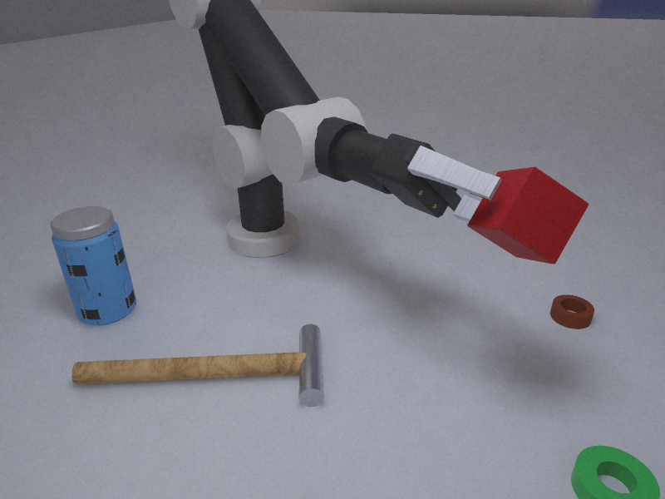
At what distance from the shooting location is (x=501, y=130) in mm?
1421

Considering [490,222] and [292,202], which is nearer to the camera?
[490,222]

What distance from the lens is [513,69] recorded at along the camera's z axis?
221.8 centimetres

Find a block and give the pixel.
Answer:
(529, 215)

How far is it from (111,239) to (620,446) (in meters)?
0.611

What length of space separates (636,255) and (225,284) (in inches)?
25.69

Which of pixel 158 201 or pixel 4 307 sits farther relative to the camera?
pixel 158 201

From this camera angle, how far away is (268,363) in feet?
1.885

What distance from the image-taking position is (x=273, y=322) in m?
0.677

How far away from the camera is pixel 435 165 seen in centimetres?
46.4

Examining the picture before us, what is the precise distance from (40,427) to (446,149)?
3.482ft

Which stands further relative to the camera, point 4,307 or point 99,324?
point 4,307

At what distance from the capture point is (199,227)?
3.029 ft

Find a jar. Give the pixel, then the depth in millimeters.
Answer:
[93,264], 627 millimeters

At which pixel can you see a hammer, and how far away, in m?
(219,368), 0.572 m

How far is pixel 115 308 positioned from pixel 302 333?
0.255m

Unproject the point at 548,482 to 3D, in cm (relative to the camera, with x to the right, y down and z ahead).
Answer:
(19.7, 21.3, 46.4)

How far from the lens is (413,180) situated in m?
0.502

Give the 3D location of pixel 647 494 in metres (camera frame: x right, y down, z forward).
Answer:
(0.268, 0.209, 0.432)

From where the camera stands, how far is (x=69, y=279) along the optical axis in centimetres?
63.7
